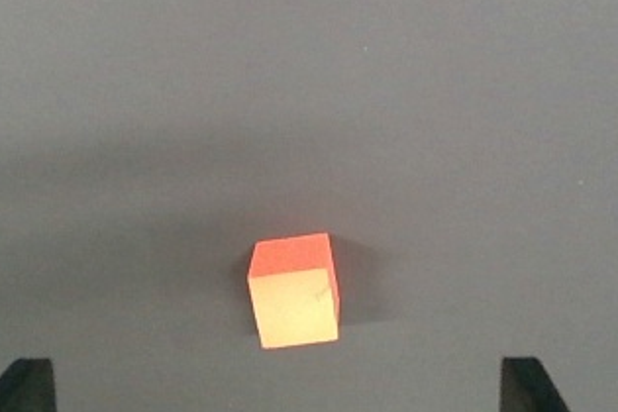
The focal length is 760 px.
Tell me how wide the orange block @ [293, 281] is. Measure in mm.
about 63 mm
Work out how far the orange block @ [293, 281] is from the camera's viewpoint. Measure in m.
about 0.563 m
